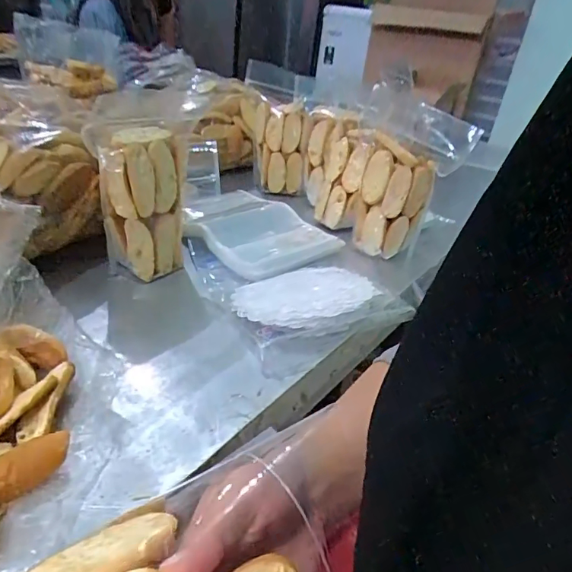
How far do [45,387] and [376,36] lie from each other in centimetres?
133.4

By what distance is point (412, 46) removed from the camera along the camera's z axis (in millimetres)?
1278

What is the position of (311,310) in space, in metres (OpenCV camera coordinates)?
(0.033, 0.032, 0.593)

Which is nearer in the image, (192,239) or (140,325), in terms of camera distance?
(140,325)

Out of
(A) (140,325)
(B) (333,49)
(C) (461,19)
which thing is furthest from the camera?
(B) (333,49)

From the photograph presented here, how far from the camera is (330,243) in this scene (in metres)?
0.78

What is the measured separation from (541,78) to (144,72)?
4.493ft

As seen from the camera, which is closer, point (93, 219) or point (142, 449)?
point (142, 449)

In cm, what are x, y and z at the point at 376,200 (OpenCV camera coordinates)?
(15.3, -14.4, 76.3)

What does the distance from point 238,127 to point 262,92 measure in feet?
0.37

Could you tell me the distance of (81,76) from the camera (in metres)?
0.89

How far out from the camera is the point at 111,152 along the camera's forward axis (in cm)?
57.0

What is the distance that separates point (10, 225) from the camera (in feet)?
1.33

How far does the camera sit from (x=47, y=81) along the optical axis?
0.91 meters

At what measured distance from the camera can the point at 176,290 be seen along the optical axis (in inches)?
26.14

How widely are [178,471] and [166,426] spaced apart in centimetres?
5.2

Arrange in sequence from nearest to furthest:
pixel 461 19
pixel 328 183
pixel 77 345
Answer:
pixel 77 345
pixel 328 183
pixel 461 19

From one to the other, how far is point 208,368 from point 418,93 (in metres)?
1.21

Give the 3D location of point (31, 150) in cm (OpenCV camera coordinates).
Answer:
(-31.9, -16.9, 56.9)

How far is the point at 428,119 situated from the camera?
2.418ft

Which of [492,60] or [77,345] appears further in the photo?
[492,60]

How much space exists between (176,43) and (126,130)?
0.82m

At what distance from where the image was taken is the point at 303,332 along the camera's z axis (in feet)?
1.86
